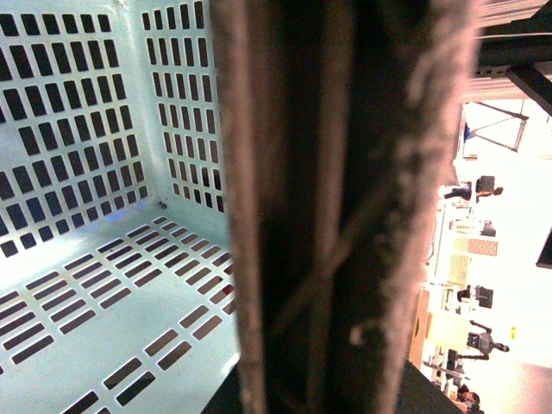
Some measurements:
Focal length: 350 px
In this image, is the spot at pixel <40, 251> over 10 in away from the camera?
Nope
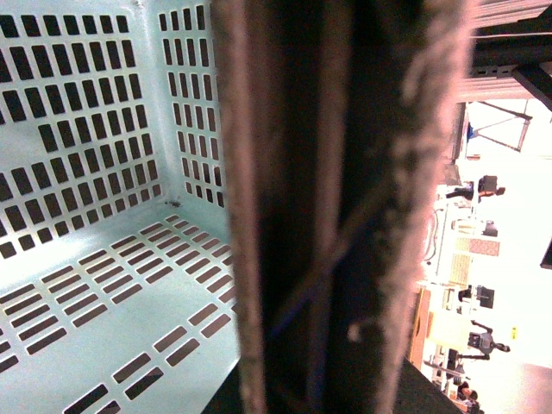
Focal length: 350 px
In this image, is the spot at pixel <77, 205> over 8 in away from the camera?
Nope
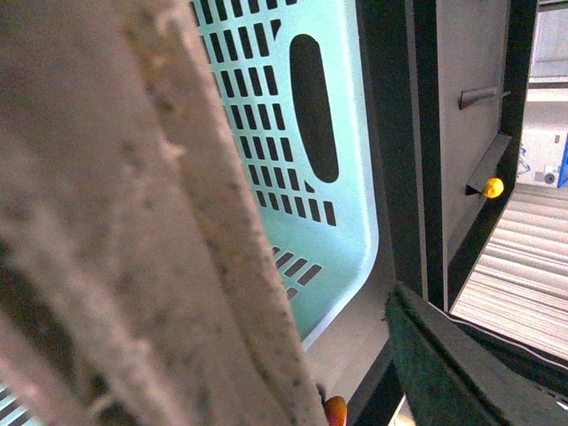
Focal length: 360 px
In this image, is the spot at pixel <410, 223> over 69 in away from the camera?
Nope
